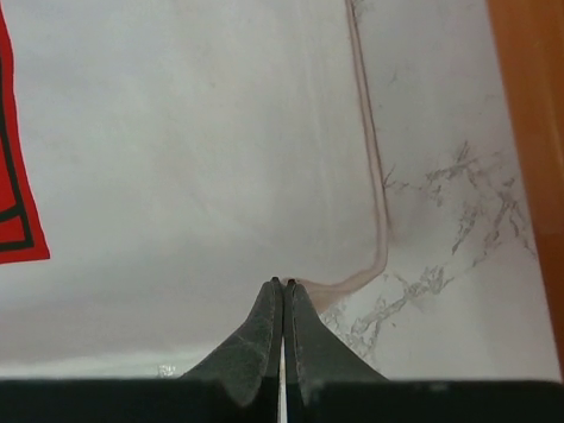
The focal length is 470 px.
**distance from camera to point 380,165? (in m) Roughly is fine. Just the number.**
0.24

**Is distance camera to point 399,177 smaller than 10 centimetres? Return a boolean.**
false

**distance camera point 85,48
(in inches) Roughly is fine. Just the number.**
11

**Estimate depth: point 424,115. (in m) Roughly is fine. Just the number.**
0.23

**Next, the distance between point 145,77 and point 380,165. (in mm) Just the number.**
146

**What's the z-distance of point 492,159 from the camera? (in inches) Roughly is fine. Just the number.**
9

